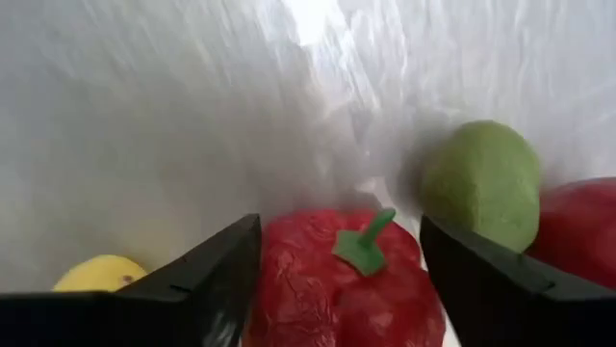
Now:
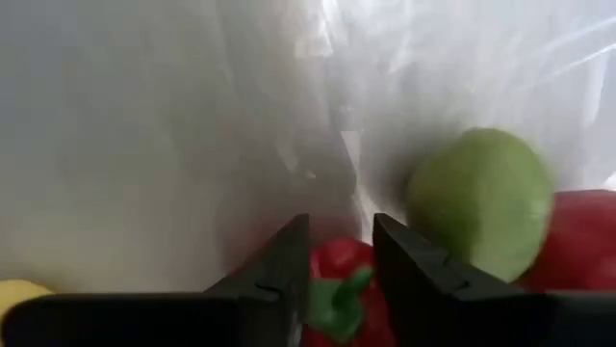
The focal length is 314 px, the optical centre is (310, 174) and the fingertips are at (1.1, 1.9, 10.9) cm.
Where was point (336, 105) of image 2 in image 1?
[353, 107]
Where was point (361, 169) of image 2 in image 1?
[381, 165]
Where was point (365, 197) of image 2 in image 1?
[386, 194]
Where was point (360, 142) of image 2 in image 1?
[377, 139]
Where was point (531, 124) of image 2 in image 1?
[526, 127]
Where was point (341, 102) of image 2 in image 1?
[357, 107]
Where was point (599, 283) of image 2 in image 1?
[600, 248]
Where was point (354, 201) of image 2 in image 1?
[375, 194]
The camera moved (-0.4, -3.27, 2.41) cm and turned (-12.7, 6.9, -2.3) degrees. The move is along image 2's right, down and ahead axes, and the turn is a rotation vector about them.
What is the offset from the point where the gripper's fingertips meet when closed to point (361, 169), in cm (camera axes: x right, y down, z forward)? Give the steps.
In image 1: (381, 165)
Lens distortion: small
Corrected for the turn = (381, 165) rotated by (12.7, -6.9, 2.3) degrees = (345, 97)
Disparity in y = 97 − 169 = -72 px
Pixels from centre = 97 − 174 = -77 px
Depth = (focal length × move down − pixels from centre × move ahead) / disparity = (314 × (-3.27) − (-77) × 2.41) / (-72) = (-1026.78 − (-185.57)) / (-72) = -841.21 / (-72) = 11.7 cm
Right of the camera = (x − centre x) × depth / focal length = (361 − 310) × 11.7 / 314 = 1.9 cm
Down from the camera = (y − centre y) × depth / focal length = (169 − 174) × 11.7 / 314 = -0.2 cm
Offset = (right, down, depth) − fingertips = (1.9, -0.2, 11.7) − (1.1, 1.9, 10.9) = (0.8, -2.1, 0.8) cm
Between the fingers? maybe
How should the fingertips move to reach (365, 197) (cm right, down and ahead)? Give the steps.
In image 1: (386, 194)
Lens distortion: small
Corrected for the turn = (386, 194) rotated by (12.7, -6.9, 2.3) degrees = (348, 126)
Disparity in y = 126 − 197 = -71 px
Pixels from centre = 126 − 174 = -48 px
Depth = (focal length × move down − pixels from centre × move ahead) / disparity = (314 × (-3.27) − (-48) × 2.41) / (-71) = (-1026.78 − (-115.68)) / (-71) = -911.1 / (-71) = 12.8 cm
Right of the camera = (x − centre x) × depth / focal length = (365 − 310) × 12.8 / 314 = 2.2 cm
Down from the camera = (y − centre y) × depth / focal length = (197 − 174) × 12.8 / 314 = 0.9 cm
Offset = (right, down, depth) − fingertips = (2.2, 0.9, 12.8) − (1.1, 1.9, 10.9) = (1.1, -1.0, 1.9) cm
Between the fingers? no
